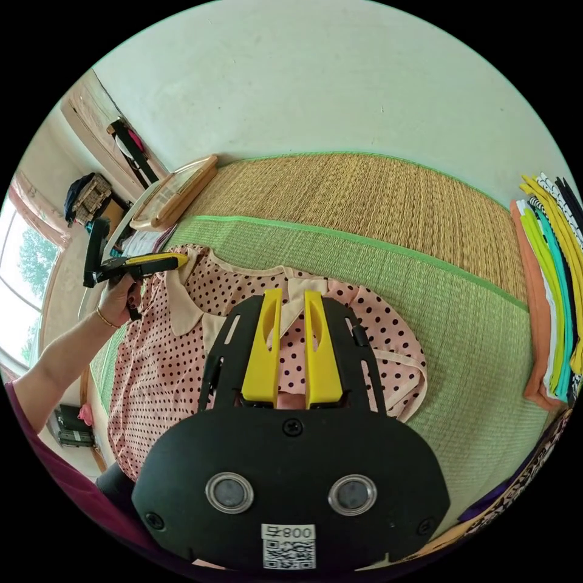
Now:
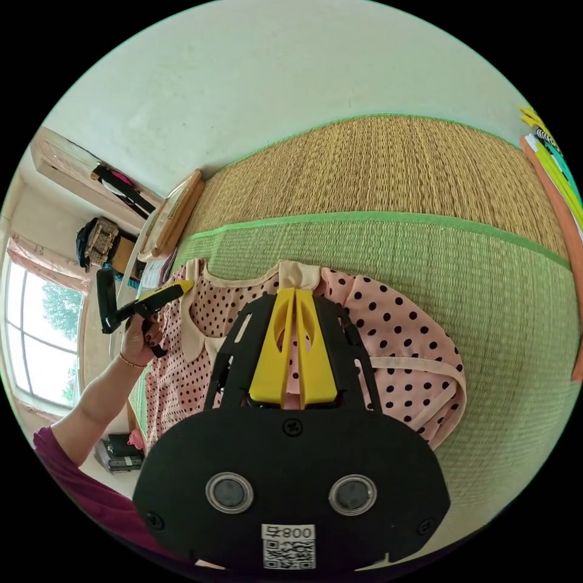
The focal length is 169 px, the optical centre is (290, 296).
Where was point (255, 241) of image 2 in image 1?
[267, 237]
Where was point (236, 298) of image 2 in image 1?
[243, 283]
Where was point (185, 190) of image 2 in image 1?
[199, 171]
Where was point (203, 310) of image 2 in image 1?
[202, 288]
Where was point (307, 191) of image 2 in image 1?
[320, 207]
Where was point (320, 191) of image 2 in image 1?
[332, 211]
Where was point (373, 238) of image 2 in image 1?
[367, 258]
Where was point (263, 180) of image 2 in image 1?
[281, 185]
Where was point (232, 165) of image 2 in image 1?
[250, 161]
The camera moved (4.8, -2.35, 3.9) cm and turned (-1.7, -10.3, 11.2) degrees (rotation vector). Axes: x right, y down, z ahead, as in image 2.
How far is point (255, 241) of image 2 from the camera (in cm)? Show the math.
Match in image 1: (267, 237)
Lens distortion: small
Without the rotation = (267, 237) rotated by (1.7, 10.3, -11.2) degrees = (286, 235)
Disparity in x = 286 - 255 = 31 px
Pixels from centre = 286 - 290 = -4 px
Depth = (focal length · move right - pixels from centre · move ahead) / disparity = (169 · 4.8 - (-4) · 3.9) / 31 = (811.2 - (-15.6)) / 31 = 826.8 / 31 = 26.7 cm
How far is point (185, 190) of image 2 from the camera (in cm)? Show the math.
Match in image 1: (199, 171)
Lens distortion: too large to triangulate
Estimated depth ≈ 44.9 cm
